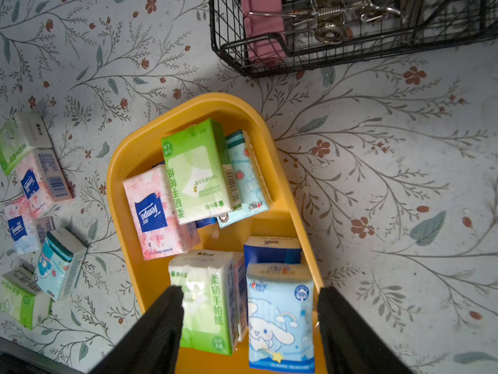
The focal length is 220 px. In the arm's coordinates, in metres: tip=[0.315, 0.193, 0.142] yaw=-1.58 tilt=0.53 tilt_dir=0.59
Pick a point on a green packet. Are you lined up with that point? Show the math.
Green packet: at (199, 172)
Going straight down, the gripper lands at: (297, 219)
Gap right in the picture ≈ -0.072 m
Gap up in the picture ≈ 0.045 m
Picture right, in the arm's axes = (cos(yaw), sin(yaw)) = (cos(-1.58), sin(-1.58)) = (-0.009, -1.000)
Picture up, in the arm's axes = (-sin(yaw), cos(yaw)) = (1.000, -0.009)
Move = gap right × picture right + gap up × picture up = -0.072 × (-0.009, -1.000) + 0.045 × (1.000, -0.009) = (0.046, 0.072) m
New position = tip + move = (0.315, 0.193) + (0.046, 0.072) = (0.361, 0.265) m
Length of the move = √(0.046² + 0.072²) = 0.085 m
Lined up (within 0.02 m)? 0.085 ≥ 0.02, so no
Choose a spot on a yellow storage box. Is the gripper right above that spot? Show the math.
Yellow storage box: at (116, 182)
Going straight down, the gripper lands at: (297, 219)
Gap right in the picture ≈ -0.165 m
Gap up in the picture ≈ 0.034 m
Picture right, in the arm's axes = (cos(yaw), sin(yaw)) = (cos(-1.58), sin(-1.58)) = (-0.009, -1.000)
Picture up, in the arm's axes = (-sin(yaw), cos(yaw)) = (1.000, -0.009)
Move = gap right × picture right + gap up × picture up = -0.165 × (-0.009, -1.000) + 0.034 × (1.000, -0.009) = (0.035, 0.165) m
New position = tip + move = (0.315, 0.193) + (0.035, 0.165) = (0.350, 0.358) m
Length of the move = √(0.035² + 0.165²) = 0.169 m
Lined up (within 0.02 m)? 0.169 ≥ 0.02, so no
